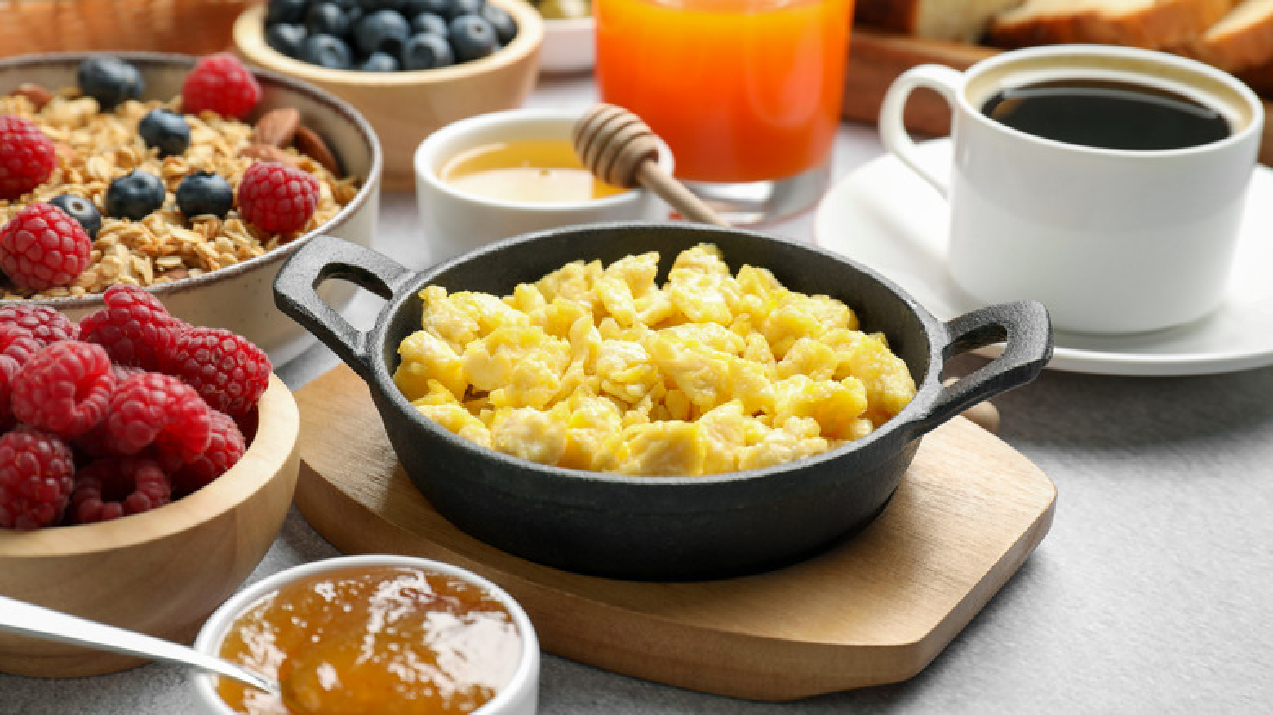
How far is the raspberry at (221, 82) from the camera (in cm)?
85.1
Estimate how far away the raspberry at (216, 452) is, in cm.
67.6
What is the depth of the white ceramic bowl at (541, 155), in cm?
82.4
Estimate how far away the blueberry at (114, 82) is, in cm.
85.6
